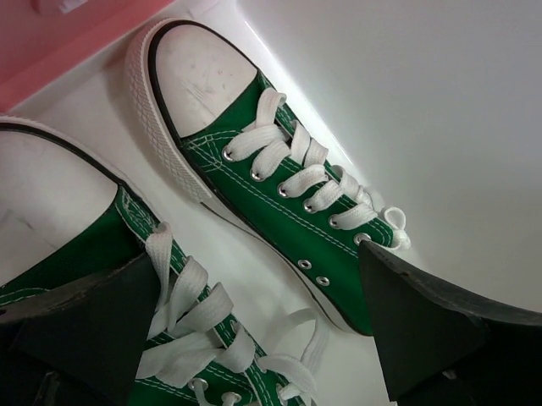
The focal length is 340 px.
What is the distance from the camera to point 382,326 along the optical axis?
0.12 metres

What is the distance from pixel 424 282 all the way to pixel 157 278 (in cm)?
10.2

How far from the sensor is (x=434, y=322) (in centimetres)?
7.8

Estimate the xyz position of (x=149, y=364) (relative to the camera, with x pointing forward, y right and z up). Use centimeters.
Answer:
(13.8, -5.1, -6.6)

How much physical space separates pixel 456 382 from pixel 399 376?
35 millimetres

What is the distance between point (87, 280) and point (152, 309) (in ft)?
0.13

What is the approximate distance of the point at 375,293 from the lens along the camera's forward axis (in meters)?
0.12

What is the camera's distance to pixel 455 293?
85mm

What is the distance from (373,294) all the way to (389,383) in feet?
0.10

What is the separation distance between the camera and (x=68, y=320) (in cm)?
7.8

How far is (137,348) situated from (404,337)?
89 millimetres

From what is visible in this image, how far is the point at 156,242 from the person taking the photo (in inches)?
5.26

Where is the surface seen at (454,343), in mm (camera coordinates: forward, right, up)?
(70, 38, -29)

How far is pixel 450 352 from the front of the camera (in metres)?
0.07

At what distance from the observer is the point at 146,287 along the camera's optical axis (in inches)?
4.97

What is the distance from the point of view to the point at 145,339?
12.4 centimetres

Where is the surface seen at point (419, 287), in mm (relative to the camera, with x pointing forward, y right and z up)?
(90, 40, -22)
